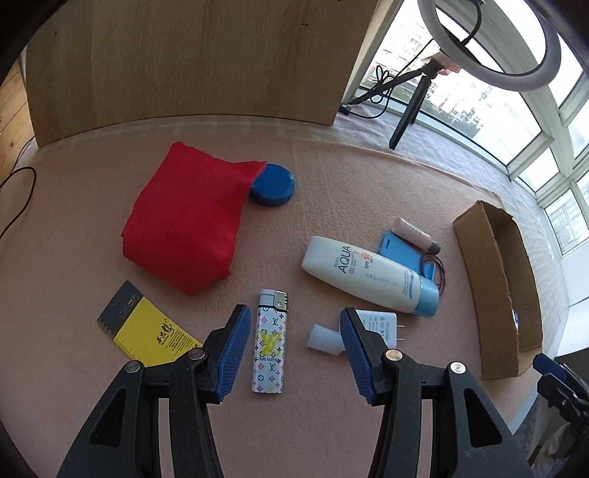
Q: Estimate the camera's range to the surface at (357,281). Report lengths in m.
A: 0.178 meters
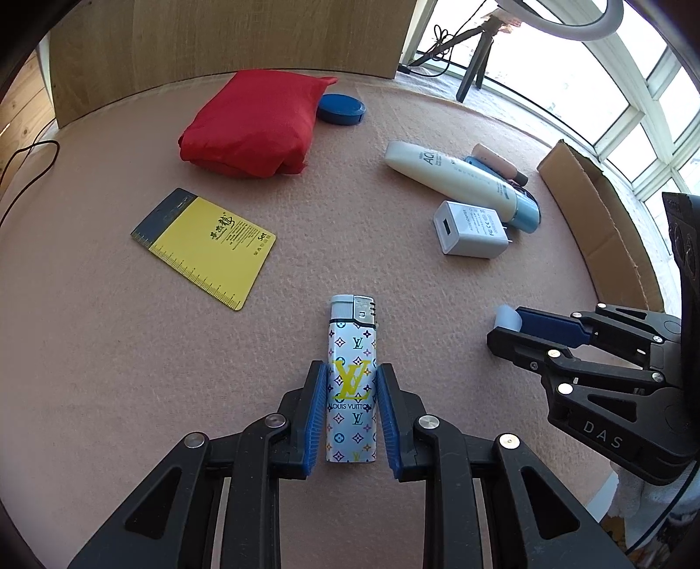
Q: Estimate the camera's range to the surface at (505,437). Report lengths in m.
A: 0.065 meters
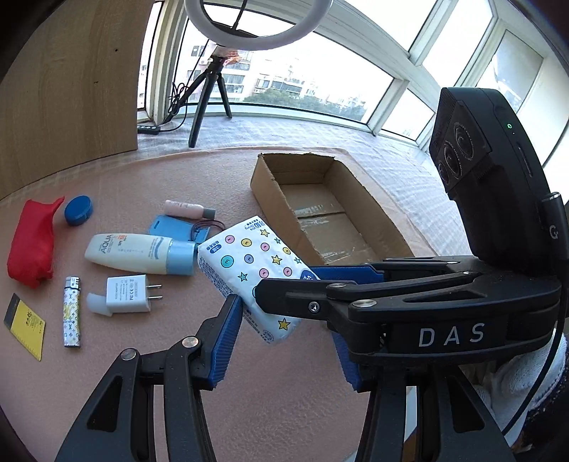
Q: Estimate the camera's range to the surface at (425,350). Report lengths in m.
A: 0.047 meters
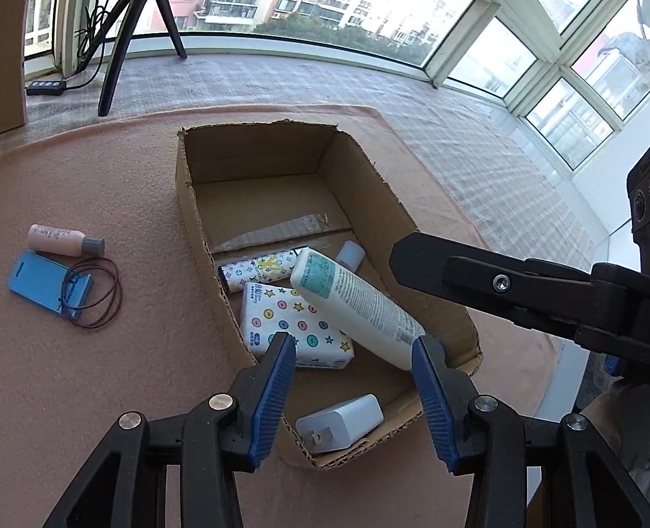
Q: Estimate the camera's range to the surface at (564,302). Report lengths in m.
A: 0.061 meters
